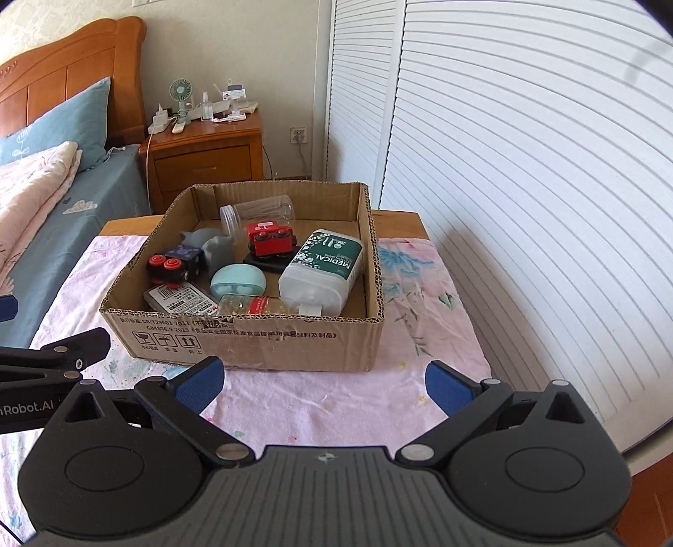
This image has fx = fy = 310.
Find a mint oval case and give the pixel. 237,283
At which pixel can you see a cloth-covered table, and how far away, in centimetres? 420,319, 33.0 centimetres
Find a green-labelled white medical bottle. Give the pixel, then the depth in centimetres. 324,269, 29.4 centimetres
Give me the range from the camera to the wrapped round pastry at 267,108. I don't see the wrapped round pastry anywhere in the frame.
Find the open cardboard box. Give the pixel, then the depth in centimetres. 252,341, 24.7 centimetres
